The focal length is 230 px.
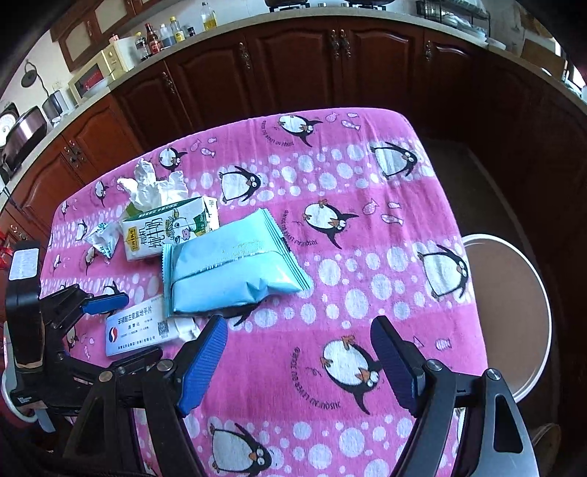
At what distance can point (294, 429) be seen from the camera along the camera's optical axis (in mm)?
133

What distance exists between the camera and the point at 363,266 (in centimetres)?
18.9

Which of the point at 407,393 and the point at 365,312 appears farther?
the point at 365,312

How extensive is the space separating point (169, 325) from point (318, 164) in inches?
9.11

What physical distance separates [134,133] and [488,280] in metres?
1.671

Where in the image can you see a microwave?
(98, 75)

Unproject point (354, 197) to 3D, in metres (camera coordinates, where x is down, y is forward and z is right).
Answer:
(-0.066, 0.227, 0.062)

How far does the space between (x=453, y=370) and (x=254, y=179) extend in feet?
0.930

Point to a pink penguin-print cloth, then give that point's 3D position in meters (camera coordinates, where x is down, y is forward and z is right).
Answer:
[330,257], at (-0.003, 0.200, 0.031)

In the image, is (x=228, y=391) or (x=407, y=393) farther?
(x=228, y=391)

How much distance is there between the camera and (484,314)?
0.348 m

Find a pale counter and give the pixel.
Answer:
[367, 20]

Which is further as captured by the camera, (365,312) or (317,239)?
(317,239)

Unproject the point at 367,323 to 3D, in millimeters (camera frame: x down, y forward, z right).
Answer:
(49, 166, 56)

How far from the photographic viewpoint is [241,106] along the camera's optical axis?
36.17 inches

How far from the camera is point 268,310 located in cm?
18.4

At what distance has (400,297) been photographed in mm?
169

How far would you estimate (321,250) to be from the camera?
0.204 m

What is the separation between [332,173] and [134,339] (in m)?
0.276

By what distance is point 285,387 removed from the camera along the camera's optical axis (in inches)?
5.95
